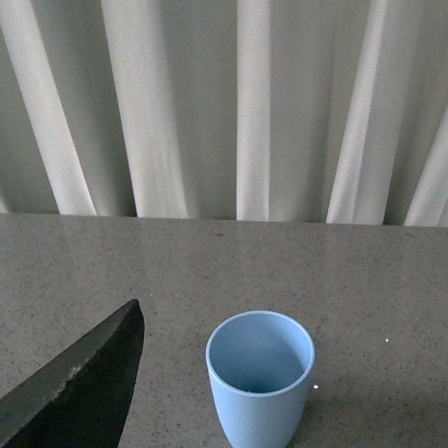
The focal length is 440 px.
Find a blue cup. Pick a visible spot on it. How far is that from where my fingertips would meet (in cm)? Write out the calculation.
Where the fingertips would meet: pixel (317, 316), depth ≈ 10.2 cm
Blue cup: pixel (259, 353), depth ≈ 37.2 cm
Forward = object depth − fingertip depth = 37.2 − 10.2 = 27.0 cm
Right of the fingertips ≈ -2.5 cm
Down from the fingertips ≈ 8.9 cm
Distance = √(forward² + right² + down²) = √(27.0² + (-2.5)² + 8.9²) = 28.5 cm
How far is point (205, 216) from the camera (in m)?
0.69
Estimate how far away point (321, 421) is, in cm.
38.8
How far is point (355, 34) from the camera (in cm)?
52.8
